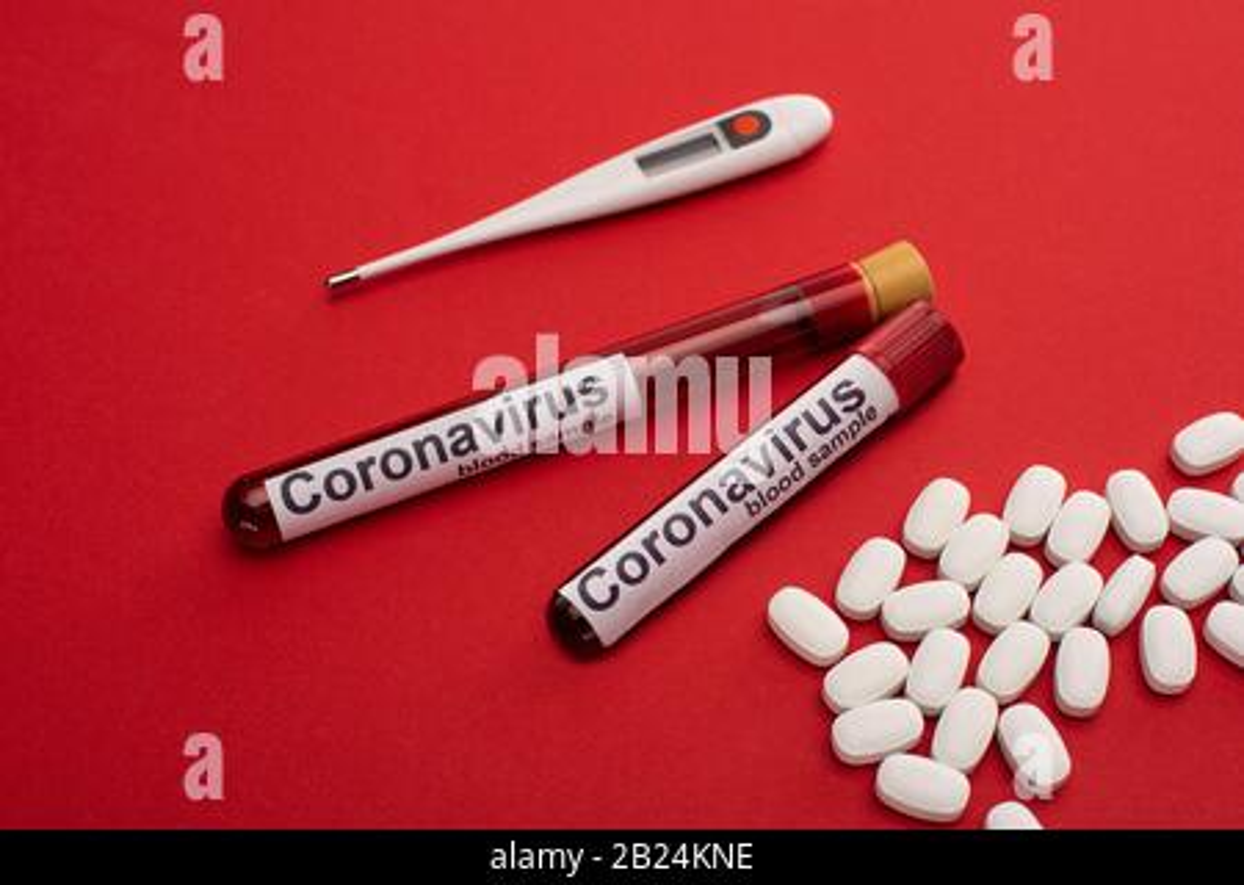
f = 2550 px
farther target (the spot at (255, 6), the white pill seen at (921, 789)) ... spot at (255, 6)
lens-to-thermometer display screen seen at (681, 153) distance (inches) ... 24
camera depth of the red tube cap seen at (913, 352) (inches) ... 23
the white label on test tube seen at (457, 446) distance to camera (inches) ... 22
